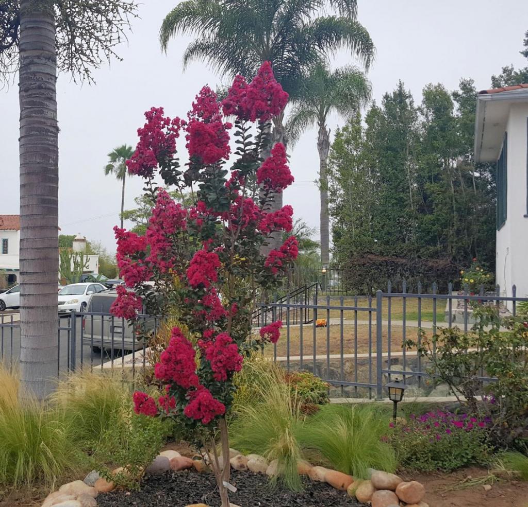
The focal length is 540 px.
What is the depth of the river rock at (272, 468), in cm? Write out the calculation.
Edges: (272, 460), (272, 477)
Actual span ≈ 12.6 cm
Apparent span = 477 − 460 = 17 px
Depth = focal length × actual span / apparent span = 540 × 12.6 / 17 = 400.2 cm
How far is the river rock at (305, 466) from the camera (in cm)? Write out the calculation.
Edges: (304, 460), (304, 475)
Actual span ≈ 11.4 cm
Apparent span = 475 − 460 = 15 px
Depth = focal length × actual span / apparent span = 540 × 11.4 / 15 = 410.4 cm
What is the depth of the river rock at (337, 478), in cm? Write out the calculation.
Edges: (325, 472), (352, 482)
Actual span ≈ 20.7 cm
Apparent span = √((352 − 325)² + (482 − 472)²) = 29 px
Depth = focal length × actual span / apparent span = 540 × 20.7 / 29 = 385.4 cm
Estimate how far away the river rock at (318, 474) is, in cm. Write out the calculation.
Edges: (309, 470), (329, 470)
Actual span ≈ 14.6 cm
Apparent span = 329 − 309 = 20 px
Depth = focal length × actual span / apparent span = 540 × 14.6 / 20 = 394.2 cm
